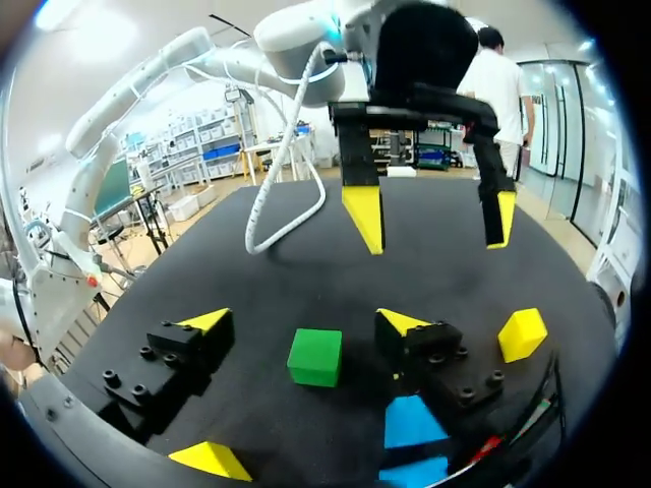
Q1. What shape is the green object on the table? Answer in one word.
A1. Cube

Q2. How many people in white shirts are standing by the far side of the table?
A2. One person

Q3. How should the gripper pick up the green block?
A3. Close the fingers gently on two opposite sides of the block, then lift it straight up.

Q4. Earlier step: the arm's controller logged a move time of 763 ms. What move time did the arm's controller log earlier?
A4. 763 ms

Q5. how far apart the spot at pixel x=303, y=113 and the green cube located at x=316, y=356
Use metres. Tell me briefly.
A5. Just about 4.167 meters.

